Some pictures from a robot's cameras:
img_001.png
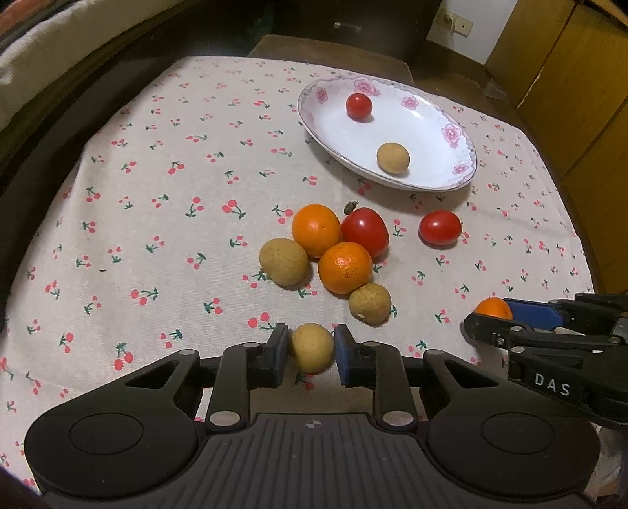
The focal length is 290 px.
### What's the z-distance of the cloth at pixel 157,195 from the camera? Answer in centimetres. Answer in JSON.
{"value_cm": 20.5}

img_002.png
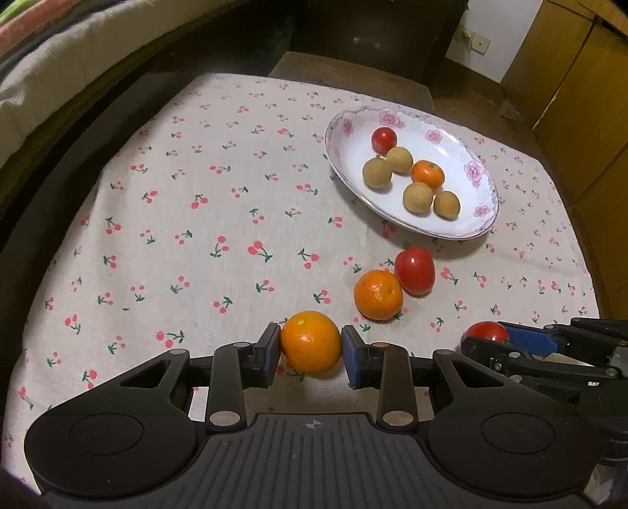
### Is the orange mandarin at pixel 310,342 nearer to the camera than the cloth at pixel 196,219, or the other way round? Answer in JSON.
{"value": "orange mandarin"}

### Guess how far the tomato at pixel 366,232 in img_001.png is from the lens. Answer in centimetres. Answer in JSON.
{"value_cm": 19.3}

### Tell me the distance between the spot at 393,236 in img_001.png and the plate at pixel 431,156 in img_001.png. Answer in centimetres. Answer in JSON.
{"value_cm": 12.1}

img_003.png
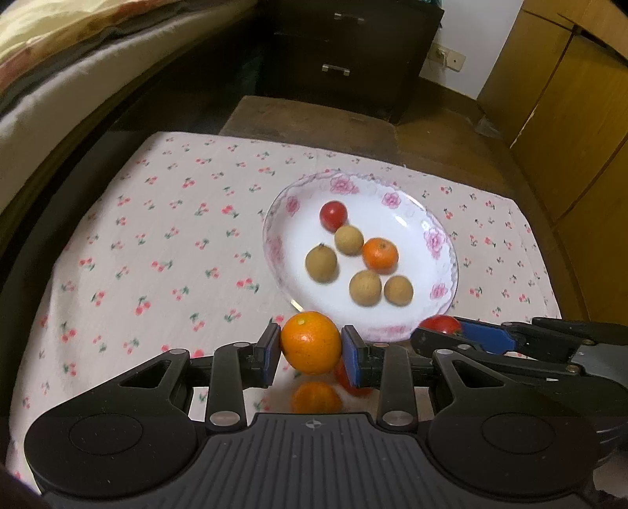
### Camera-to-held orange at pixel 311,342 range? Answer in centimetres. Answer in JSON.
{"value_cm": 14.0}

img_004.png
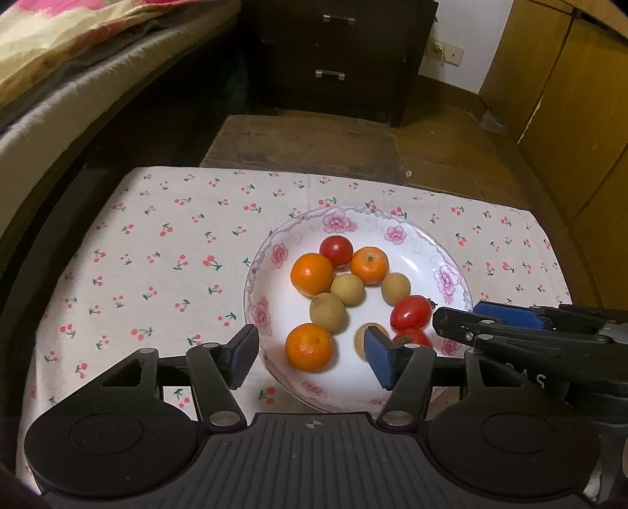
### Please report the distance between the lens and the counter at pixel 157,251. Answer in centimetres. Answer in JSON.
{"value_cm": 25.9}

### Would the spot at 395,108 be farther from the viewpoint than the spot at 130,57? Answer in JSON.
{"value": true}

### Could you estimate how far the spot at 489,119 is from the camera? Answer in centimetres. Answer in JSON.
{"value_cm": 103.6}

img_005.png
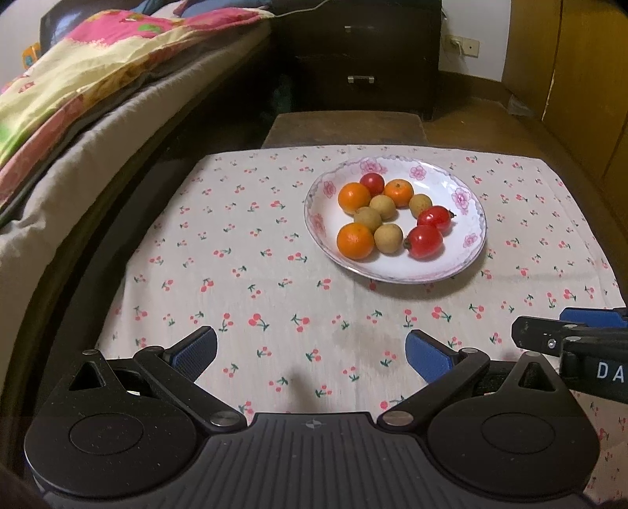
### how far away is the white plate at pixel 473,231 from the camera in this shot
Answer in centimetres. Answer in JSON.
{"value_cm": 25.9}

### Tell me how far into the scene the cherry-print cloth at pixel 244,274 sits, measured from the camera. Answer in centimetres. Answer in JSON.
{"value_cm": 28.5}

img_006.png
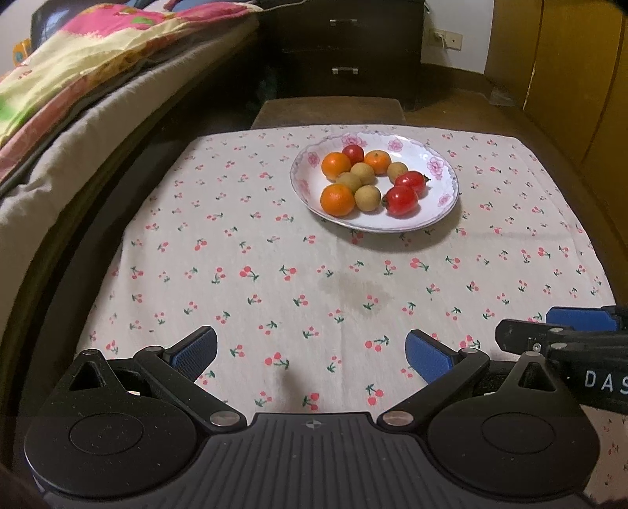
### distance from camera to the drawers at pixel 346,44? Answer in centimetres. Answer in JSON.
{"value_cm": 81.7}

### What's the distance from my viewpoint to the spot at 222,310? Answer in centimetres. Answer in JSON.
{"value_cm": 25.1}

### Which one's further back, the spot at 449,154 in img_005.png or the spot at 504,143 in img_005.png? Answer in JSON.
{"value": "spot at 504,143 in img_005.png"}

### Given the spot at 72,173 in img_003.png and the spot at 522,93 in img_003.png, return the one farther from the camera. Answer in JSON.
{"value": "spot at 522,93 in img_003.png"}

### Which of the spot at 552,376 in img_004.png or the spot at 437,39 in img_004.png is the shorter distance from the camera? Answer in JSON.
{"value": "spot at 552,376 in img_004.png"}

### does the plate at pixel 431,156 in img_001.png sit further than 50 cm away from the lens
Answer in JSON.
{"value": false}

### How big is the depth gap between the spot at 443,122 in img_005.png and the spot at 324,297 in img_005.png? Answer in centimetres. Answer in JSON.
{"value_cm": 71.7}

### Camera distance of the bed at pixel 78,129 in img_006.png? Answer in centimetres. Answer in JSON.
{"value_cm": 22.3}

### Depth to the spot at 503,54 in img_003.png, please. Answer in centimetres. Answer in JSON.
{"value_cm": 85.6}

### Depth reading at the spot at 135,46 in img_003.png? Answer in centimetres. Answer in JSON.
{"value_cm": 23.9}

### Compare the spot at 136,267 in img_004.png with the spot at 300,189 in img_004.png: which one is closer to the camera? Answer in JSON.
{"value": "spot at 136,267 in img_004.png"}

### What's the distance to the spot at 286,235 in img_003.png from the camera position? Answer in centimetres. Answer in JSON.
{"value_cm": 26.7}

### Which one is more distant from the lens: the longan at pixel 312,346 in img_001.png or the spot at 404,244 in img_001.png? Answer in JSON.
{"value": "spot at 404,244 in img_001.png"}

